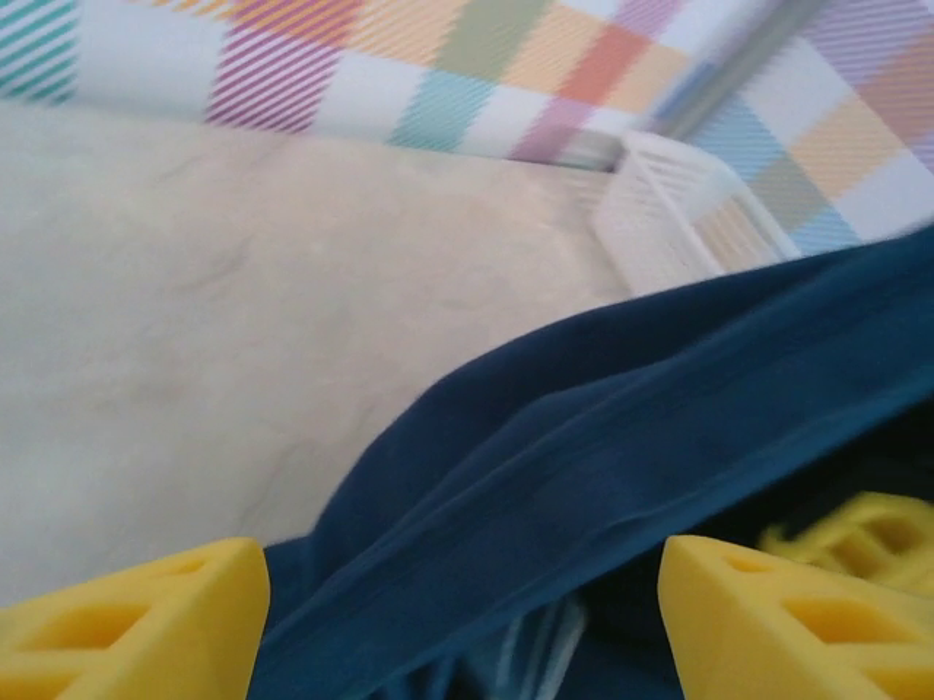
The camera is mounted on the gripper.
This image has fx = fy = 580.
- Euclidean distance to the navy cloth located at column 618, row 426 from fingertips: 5.6 cm
